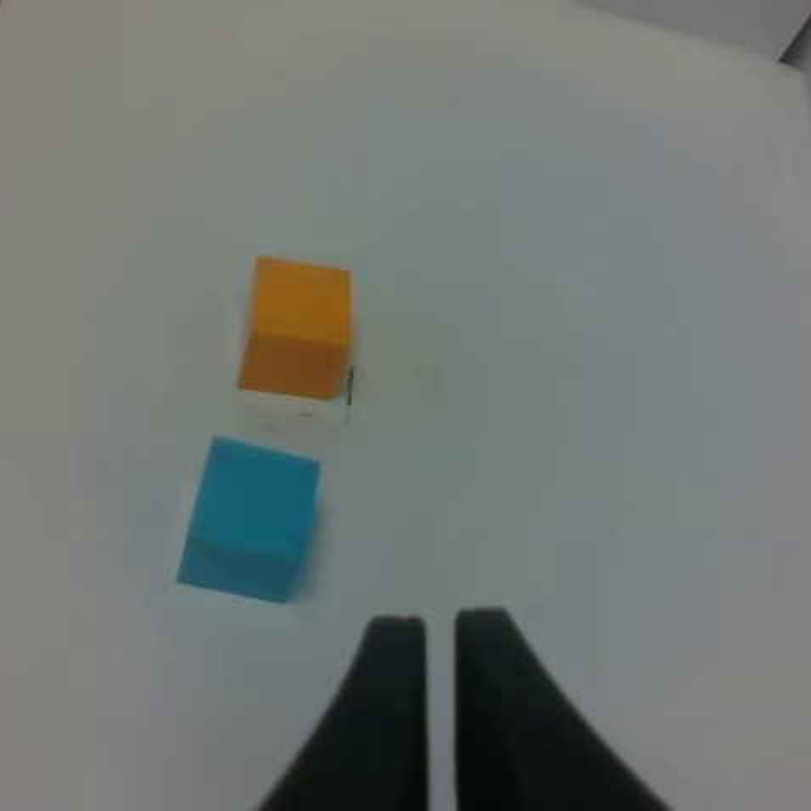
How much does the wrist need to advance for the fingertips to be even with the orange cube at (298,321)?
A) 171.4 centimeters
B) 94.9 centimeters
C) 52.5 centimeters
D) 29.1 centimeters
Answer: D
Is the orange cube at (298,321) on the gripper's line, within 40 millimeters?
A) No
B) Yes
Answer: A
